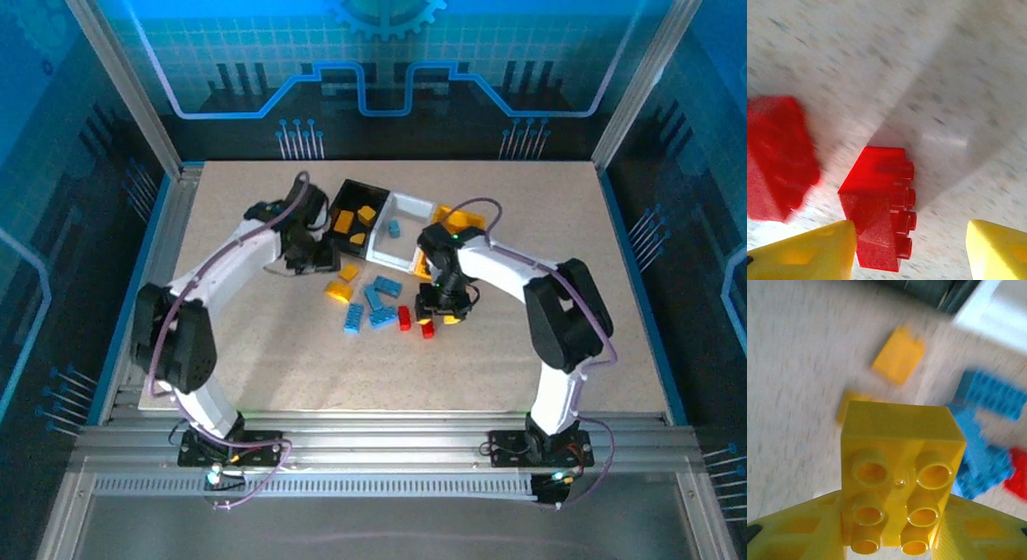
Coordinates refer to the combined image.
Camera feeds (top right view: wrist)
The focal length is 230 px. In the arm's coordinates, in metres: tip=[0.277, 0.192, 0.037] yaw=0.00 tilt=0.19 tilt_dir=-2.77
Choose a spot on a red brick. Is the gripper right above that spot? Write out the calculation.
Red brick: pixel (879, 208)
Spot straight below the gripper: (917, 199)
Gap right in the picture ≈ -0.012 m
Gap up in the picture ≈ 0.013 m, ignoring height (the point only appears below the landing spot because of the viewpoint)
Picture right, in the arm's axes = (cos(yaw), sin(yaw)) = (cos(0.00), sin(0.00)) = (1.000, 0.000)
Picture up, in the arm's axes = (-sin(yaw), cos(yaw)) = (0.000, 1.000)
Move = gap right × picture right + gap up × picture up = -0.012 × (1.000, 0.000) + 0.013 × (0.000, 1.000) = (-0.012, 0.013) m
New position = tip + move = (0.277, 0.192) + (-0.012, 0.013) = (0.265, 0.205) m
Distance to move = √((-0.012)² + 0.013²) = 0.018 m
Lined up (within 0.02 m)? 0.018 < 0.02, so yes
